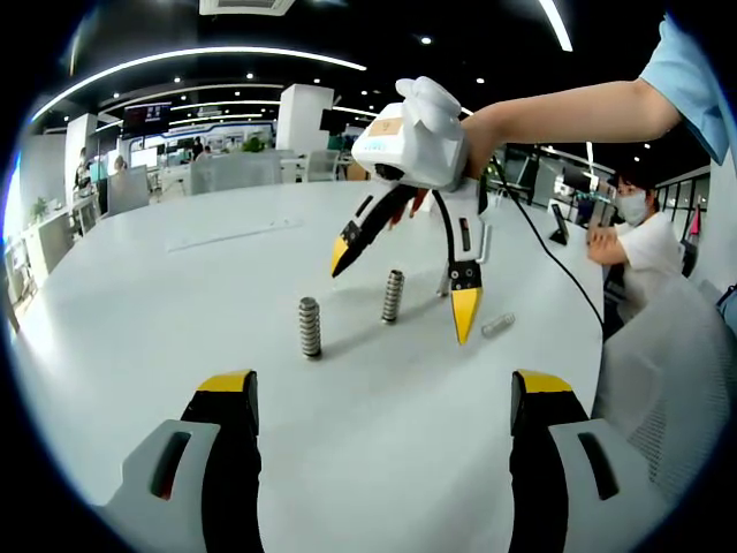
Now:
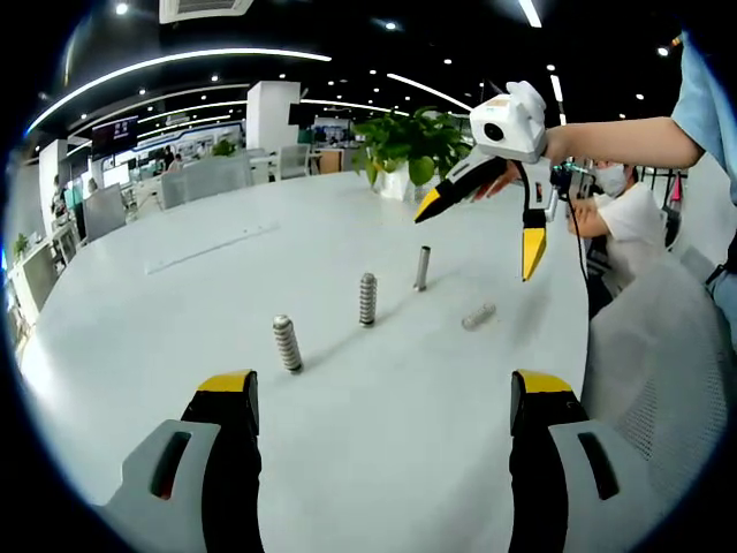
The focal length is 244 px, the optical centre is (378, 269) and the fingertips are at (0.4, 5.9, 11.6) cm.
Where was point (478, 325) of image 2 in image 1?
[497, 333]
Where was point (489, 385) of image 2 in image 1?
[499, 391]
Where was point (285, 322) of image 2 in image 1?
[311, 304]
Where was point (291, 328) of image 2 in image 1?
[317, 312]
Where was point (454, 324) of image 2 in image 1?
[474, 330]
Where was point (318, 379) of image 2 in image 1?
[335, 368]
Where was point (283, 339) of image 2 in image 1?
[307, 321]
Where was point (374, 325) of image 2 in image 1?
[396, 323]
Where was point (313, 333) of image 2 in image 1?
[336, 323]
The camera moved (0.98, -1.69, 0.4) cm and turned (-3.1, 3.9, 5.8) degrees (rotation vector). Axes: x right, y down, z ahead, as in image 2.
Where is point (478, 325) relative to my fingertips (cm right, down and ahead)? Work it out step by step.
Same point in image 1: (497, 333)
Lens distortion: too large to triangulate
Depth ≈ 25.4 cm
Right of the camera ≈ 11.3 cm
Down from the camera ≈ 6.3 cm
Offset = (right, down, depth) - fingertips = (11.3, 6.3, 25.4) - (0.4, 5.9, 11.6) = (10.9, 0.4, 13.8) cm
Between the fingers? no
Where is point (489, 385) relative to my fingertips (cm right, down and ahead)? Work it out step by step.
Same point in image 1: (499, 391)
Lens distortion: significant, but it mostly cancels in the depth
With the camera's turn undone = (499, 391) rotated by (3.1, -3.9, -5.8) degrees = (487, 360)
Parallax in y = 360 - 385 = -25 px
Pixels from centre = 360 - 269 = 91 px
Depth = (focal length * move down - pixels from centre * move ahead) / parallax = (244 * (-1.69) - 91 * 0.4) / (-25) = (-412.36 - 36.4) / (-25) = -448.76 / (-25) = 18.0 cm
Right of the camera ≈ 9.8 cm
Down from the camera ≈ 10.2 cm
Offset = (right, down, depth) - fingertips = (9.8, 10.2, 18.0) - (0.4, 5.9, 11.6) = (9.4, 4.3, 6.4) cm
Between the fingers? no
